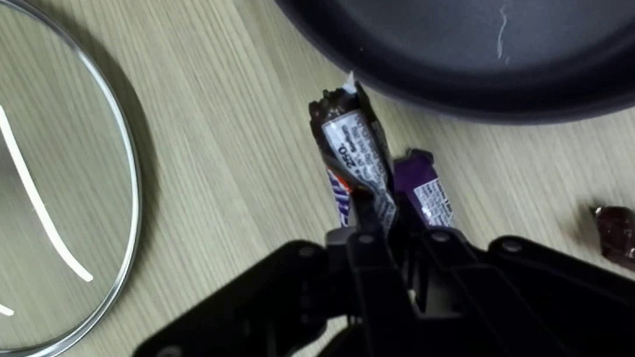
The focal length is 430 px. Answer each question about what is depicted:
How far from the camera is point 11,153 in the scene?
294mm

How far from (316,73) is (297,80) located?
1.3 centimetres

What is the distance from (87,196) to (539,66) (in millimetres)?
299

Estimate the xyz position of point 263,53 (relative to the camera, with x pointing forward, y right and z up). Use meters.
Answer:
(0.267, -0.034, 0.078)

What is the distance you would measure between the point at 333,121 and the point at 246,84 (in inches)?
5.16

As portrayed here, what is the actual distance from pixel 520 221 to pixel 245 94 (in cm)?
18.6

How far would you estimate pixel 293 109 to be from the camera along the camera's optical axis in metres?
0.269

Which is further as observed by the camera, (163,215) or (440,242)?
(163,215)

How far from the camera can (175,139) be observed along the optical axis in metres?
0.281

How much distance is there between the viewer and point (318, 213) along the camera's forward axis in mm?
276

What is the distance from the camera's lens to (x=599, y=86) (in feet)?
0.747

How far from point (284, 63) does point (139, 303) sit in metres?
0.194

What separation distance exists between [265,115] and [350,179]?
0.127m

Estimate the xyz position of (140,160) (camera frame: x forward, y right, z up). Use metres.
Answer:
(0.285, -0.120, 0.012)

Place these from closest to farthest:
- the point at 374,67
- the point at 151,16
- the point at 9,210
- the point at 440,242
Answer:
the point at 440,242
the point at 374,67
the point at 151,16
the point at 9,210

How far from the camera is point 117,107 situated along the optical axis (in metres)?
0.275

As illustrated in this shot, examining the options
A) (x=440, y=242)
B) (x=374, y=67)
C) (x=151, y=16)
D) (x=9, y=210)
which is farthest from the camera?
(x=9, y=210)

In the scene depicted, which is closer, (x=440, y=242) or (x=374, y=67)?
(x=440, y=242)

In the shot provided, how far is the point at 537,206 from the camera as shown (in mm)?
261

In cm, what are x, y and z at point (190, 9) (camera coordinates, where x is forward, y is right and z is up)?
(26.8, -8.0, 10.7)

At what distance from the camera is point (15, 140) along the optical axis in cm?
29.2

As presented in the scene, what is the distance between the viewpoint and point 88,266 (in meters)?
0.298
